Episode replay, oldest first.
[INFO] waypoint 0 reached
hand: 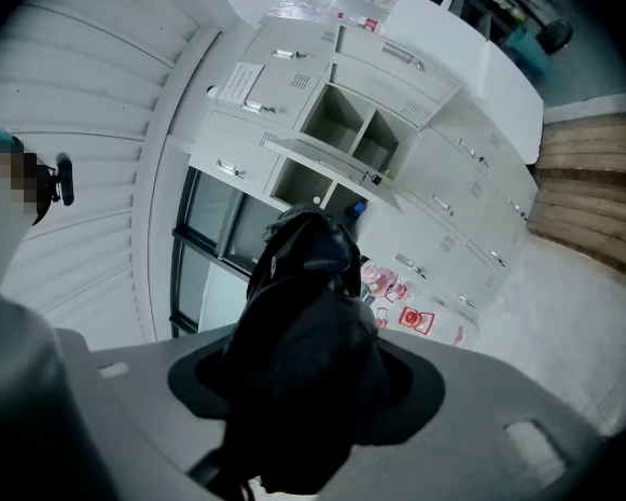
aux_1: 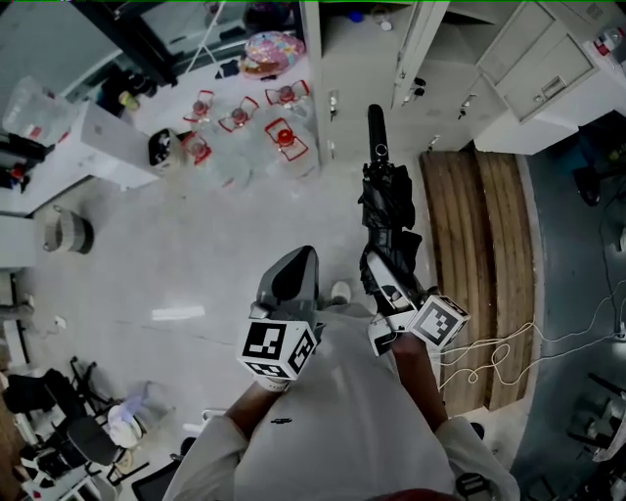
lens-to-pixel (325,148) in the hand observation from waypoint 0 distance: 54.4 cm
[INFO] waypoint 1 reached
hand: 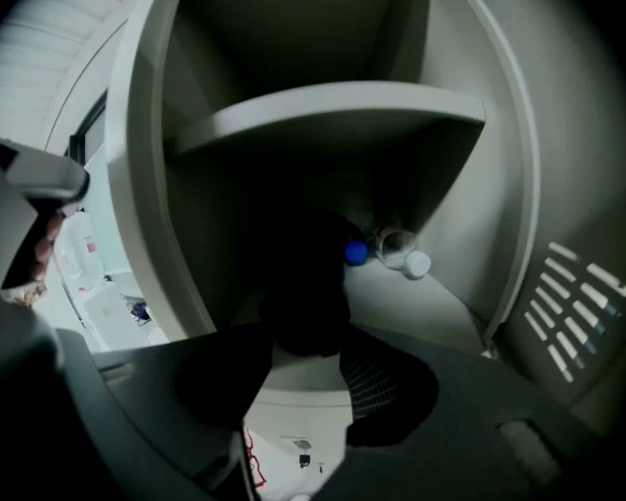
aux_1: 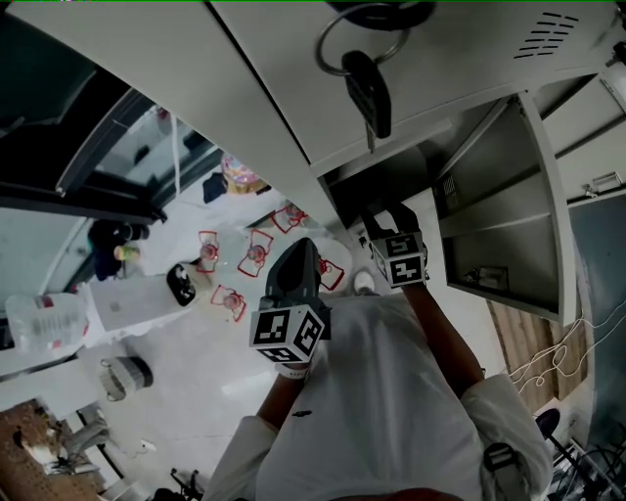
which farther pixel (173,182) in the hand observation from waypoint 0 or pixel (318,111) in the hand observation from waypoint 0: pixel (173,182) in the hand observation from waypoint 0
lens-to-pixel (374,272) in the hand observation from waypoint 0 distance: 117.1 cm
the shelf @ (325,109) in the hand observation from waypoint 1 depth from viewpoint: 8.9 cm
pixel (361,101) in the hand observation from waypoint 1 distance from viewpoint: 8.5 cm
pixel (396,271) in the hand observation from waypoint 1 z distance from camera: 23.9 cm
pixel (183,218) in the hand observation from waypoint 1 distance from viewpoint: 12.1 cm
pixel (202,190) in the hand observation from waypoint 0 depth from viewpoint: 145.6 cm
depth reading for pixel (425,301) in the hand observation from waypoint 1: 16.4 cm
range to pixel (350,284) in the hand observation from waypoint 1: 22.6 cm
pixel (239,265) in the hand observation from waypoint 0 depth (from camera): 157.6 cm
